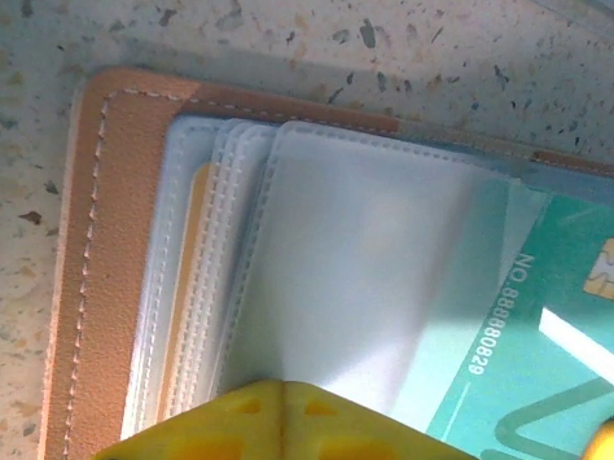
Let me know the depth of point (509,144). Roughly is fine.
0.12 metres
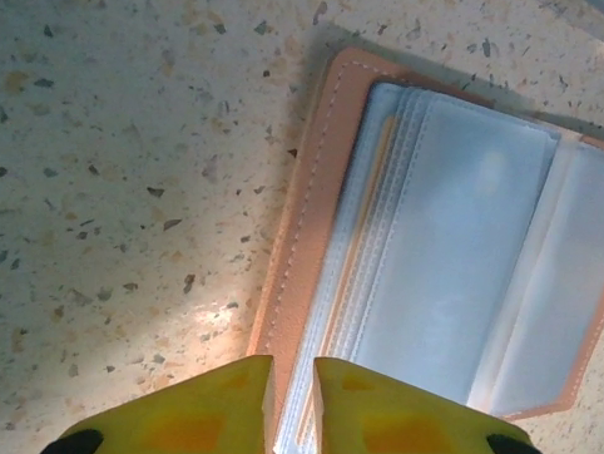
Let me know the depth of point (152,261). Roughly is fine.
0.10 metres
